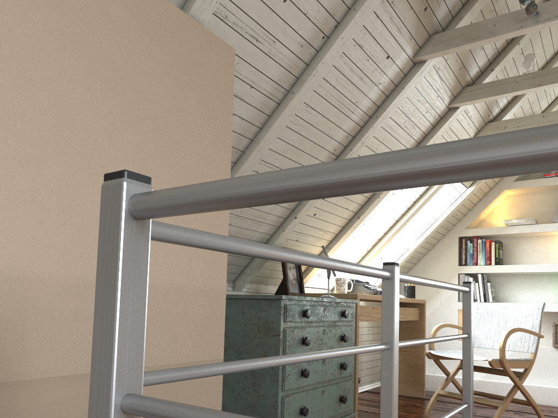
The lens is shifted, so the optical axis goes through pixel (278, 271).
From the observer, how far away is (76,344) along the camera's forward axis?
107cm

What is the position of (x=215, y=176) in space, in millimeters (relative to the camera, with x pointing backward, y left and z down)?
(-1467, 194, -290)

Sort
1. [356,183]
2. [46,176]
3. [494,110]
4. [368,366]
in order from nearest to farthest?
1. [356,183]
2. [46,176]
3. [494,110]
4. [368,366]

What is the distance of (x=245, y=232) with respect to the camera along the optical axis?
248 cm

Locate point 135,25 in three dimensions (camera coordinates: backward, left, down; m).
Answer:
(-1.23, 0.37, -0.63)

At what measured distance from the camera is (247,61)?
5.57 feet

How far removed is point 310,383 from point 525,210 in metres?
2.93

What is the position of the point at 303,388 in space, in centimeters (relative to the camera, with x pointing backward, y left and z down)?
(-234, -12, 57)

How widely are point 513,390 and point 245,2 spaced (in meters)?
2.54

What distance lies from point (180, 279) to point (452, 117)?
83.2 inches

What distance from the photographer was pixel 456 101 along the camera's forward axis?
8.83 feet

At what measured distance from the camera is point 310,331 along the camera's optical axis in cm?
238

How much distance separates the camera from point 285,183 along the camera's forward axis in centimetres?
32

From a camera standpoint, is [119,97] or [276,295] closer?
[119,97]

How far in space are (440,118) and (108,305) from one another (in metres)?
2.76

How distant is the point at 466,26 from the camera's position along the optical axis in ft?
6.86

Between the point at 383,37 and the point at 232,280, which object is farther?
the point at 232,280

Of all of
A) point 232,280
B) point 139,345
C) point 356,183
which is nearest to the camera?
point 356,183

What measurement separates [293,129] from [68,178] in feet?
4.09

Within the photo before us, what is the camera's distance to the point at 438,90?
100 inches

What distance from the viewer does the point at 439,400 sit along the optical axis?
12.6 ft

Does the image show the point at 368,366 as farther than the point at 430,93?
Yes

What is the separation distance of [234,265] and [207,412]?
91.4 inches
